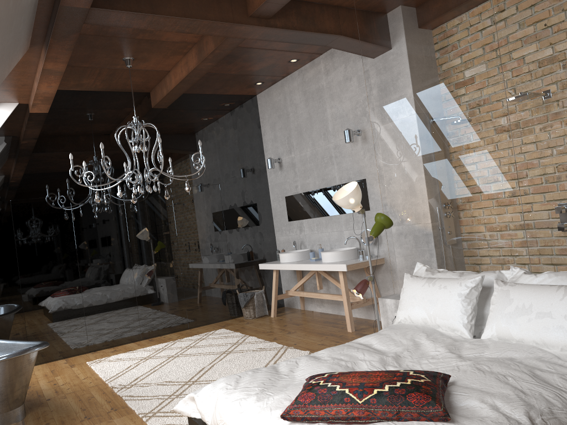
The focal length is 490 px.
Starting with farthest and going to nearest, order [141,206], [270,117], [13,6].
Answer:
[270,117] > [141,206] > [13,6]

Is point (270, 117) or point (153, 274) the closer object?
point (153, 274)

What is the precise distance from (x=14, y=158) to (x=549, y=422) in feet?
19.8

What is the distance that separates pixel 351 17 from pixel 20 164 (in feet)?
13.9

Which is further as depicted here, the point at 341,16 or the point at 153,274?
the point at 153,274

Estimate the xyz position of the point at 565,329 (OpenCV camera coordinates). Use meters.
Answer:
(1.52, 0.63, 2.65)

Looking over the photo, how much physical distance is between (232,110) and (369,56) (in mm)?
3311

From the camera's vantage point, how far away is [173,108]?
23.1 ft

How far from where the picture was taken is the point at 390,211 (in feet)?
15.0

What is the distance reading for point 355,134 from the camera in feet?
18.8

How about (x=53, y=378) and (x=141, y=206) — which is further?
(x=141, y=206)

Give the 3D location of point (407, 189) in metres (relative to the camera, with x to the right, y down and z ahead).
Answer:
(1.10, -0.21, 4.38)

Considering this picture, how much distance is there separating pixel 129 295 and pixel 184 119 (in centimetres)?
259

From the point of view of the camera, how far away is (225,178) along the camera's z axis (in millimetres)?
7358

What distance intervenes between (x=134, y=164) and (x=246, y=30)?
1939 mm

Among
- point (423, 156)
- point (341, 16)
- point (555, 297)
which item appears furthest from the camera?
point (341, 16)

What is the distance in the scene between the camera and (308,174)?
266 inches

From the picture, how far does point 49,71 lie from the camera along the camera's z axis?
478cm

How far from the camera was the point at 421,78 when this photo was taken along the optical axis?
13.5 feet

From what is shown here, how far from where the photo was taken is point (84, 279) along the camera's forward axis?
6220 mm

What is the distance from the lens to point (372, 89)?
4628mm

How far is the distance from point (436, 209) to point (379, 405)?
7.74 feet

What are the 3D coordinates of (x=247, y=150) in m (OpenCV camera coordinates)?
(-0.55, -0.95, 7.59)
